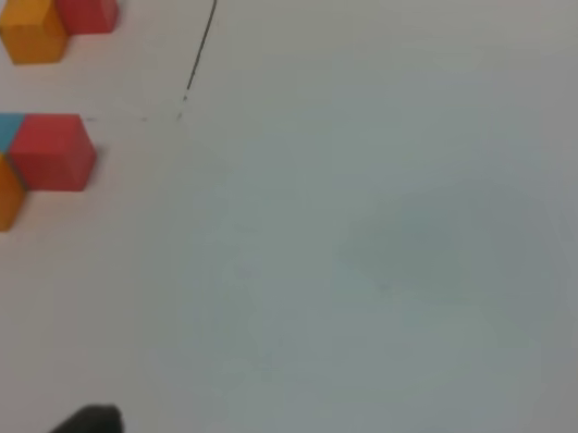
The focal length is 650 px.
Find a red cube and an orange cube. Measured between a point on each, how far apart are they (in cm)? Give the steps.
Red cube: pixel (52, 155), depth ≈ 42.1 cm
Orange cube: pixel (31, 29), depth ≈ 50.2 cm
Gap across the image ≈ 11.9 cm
Depth gap = 50.2 − 42.1 = 8.1 cm
Total distance = √(gap across the image² + depth gap²) = √(11.9² + 8.1²) = 14.4 cm
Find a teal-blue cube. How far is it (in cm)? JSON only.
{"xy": [1, 127], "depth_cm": 43.5}
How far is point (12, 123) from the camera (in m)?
0.437
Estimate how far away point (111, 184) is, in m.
0.453
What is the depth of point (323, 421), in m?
0.345
